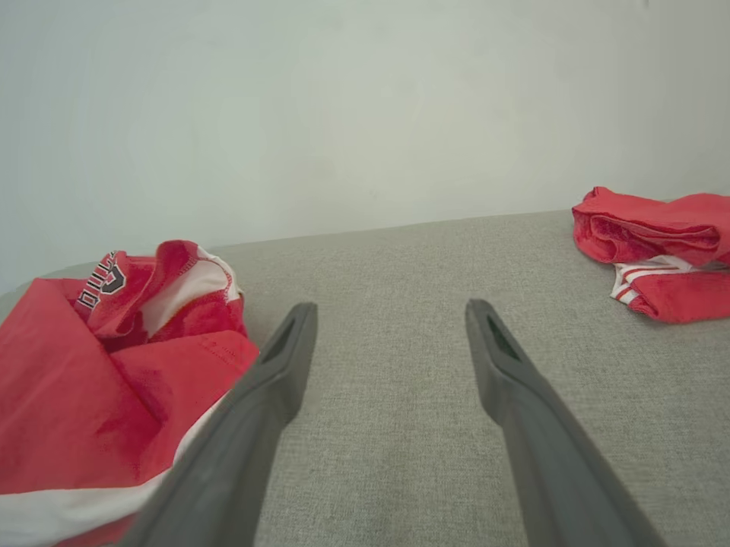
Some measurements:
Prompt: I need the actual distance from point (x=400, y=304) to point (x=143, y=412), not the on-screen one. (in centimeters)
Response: About 18.1 centimeters.

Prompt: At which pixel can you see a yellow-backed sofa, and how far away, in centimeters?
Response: No yellow-backed sofa in view, so I can't say.

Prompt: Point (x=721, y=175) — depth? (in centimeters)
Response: The camera is 48.7 centimeters from point (x=721, y=175).

